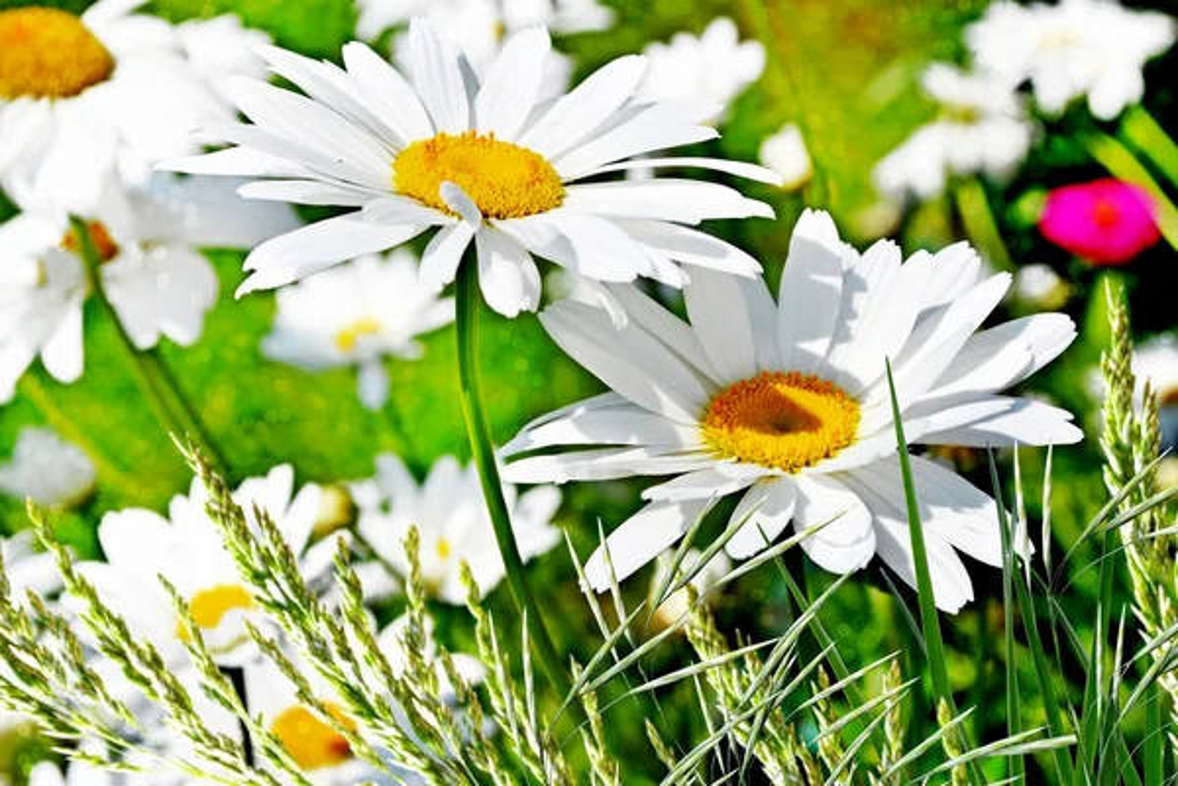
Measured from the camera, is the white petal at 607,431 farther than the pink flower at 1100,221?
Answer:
no
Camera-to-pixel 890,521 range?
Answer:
Around 12.1in.
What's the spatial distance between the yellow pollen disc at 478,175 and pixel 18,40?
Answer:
Estimated: 7.3in.
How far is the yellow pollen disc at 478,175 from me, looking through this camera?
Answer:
12.5in, roughly.
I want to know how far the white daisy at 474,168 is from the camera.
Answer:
12.5in or so.
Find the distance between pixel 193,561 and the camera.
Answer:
15.7in.
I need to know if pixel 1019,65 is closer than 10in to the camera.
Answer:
no
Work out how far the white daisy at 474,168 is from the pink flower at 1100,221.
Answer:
I get 12.7in.
